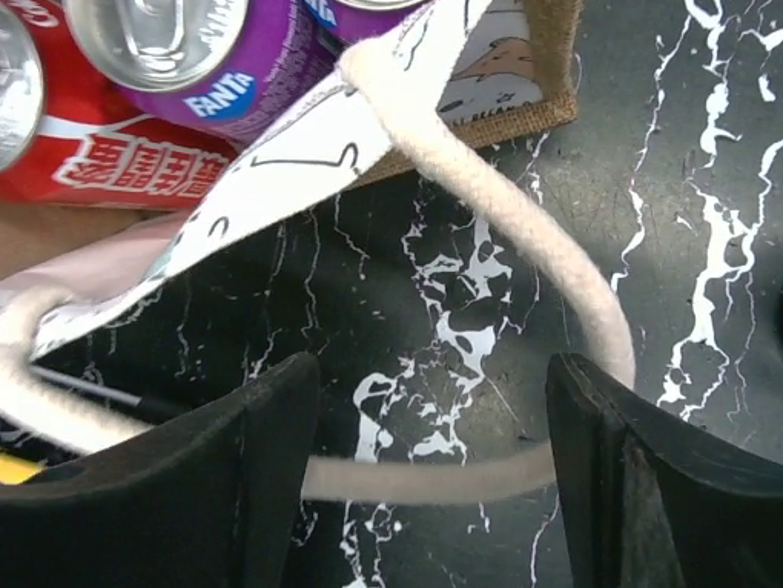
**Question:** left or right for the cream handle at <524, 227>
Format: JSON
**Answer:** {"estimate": "right"}

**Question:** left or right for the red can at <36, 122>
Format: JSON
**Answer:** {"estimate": "left"}

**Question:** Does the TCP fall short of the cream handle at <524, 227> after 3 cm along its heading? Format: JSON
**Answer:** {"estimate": false}

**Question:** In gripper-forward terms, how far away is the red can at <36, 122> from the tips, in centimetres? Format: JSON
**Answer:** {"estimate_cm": 6.8}

